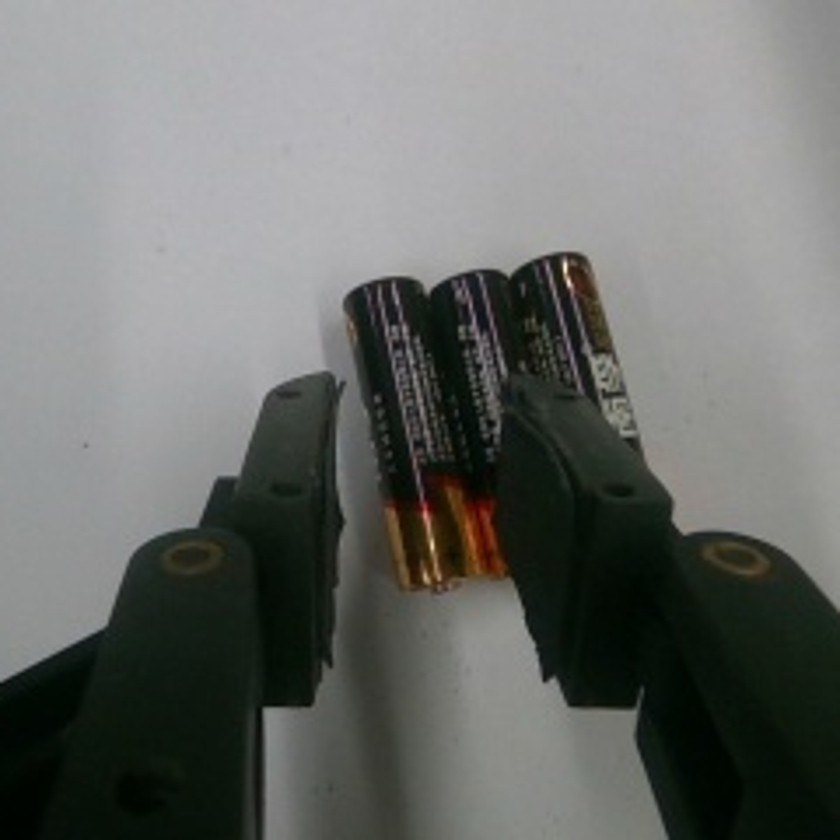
(1) how long is the thing, the battery at x=435, y=558
Measure in inches. Return JSON.
Solution: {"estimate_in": 1.9}
(2) The battery at x=435, y=558 is how far from the camera? Measure in inches. Return JSON.
Solution: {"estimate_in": 4.6}
(3) Tell me how wide the battery at x=435, y=558 is. Measure in inches. Return JSON.
Solution: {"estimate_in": 0.5}
